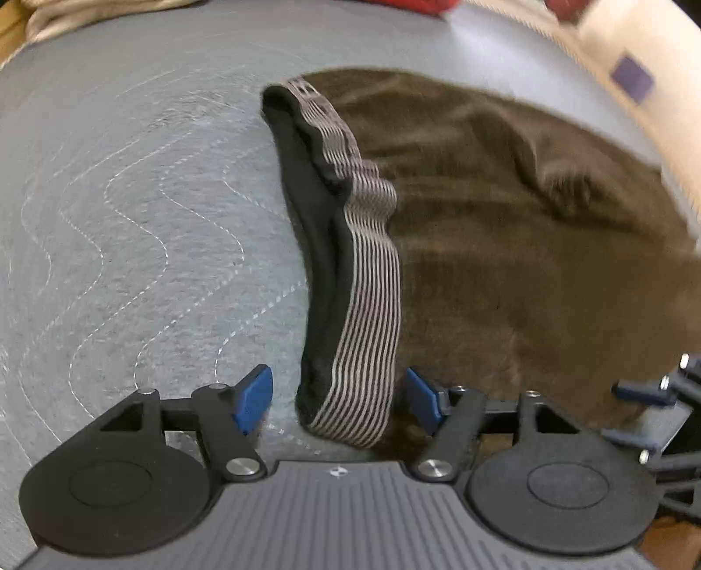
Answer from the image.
Given the surface at (x=461, y=76) and the grey quilted table at pixel (x=131, y=197), return the one closer to the camera.
the grey quilted table at pixel (x=131, y=197)

the depth at the surface at (x=361, y=209), in mm?
216 millimetres

From the grey quilted table at pixel (x=131, y=197), how far is the surface at (x=211, y=217), in mm?
84 millimetres

If you stretched a string from the surface at (x=356, y=302) straight to the surface at (x=461, y=76), how long would it be, in mm?
516 millimetres

